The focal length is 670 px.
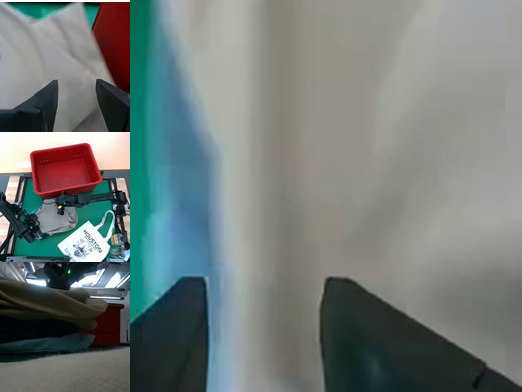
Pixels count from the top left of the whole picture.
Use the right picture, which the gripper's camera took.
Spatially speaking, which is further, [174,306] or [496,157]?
[496,157]

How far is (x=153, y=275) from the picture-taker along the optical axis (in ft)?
0.853

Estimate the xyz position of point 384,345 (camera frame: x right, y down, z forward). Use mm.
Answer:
(6, 18, 83)

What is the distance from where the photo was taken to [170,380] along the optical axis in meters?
0.068

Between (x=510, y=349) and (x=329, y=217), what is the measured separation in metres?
0.069

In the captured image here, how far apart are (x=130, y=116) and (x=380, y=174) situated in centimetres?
11.2

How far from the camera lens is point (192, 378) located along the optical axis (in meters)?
0.080

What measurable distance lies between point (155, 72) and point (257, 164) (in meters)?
0.084

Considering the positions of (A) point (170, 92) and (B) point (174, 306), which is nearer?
(B) point (174, 306)

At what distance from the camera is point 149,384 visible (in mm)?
66

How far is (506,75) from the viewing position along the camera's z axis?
0.236 meters

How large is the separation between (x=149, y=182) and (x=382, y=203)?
0.319 ft

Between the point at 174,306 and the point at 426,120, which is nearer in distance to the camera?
the point at 174,306

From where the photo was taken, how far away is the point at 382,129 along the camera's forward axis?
242 millimetres

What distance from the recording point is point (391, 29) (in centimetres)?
24.4

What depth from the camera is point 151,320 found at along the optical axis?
85 millimetres

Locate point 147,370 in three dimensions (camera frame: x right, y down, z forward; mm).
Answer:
(-19, 19, 70)

